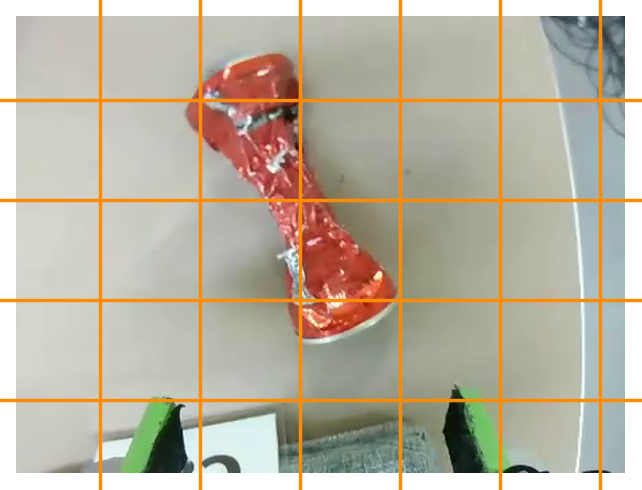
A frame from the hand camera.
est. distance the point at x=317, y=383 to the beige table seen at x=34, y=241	17.8 cm
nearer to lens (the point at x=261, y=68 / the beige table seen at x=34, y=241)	the point at x=261, y=68
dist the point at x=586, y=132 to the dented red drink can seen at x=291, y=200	121.3 cm
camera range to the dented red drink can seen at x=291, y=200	19.8 cm
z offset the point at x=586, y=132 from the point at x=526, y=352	86.7 cm
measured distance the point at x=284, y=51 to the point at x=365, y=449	21.0 cm
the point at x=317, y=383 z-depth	26.2 cm
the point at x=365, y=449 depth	24.3 cm
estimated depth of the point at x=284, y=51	23.0 cm
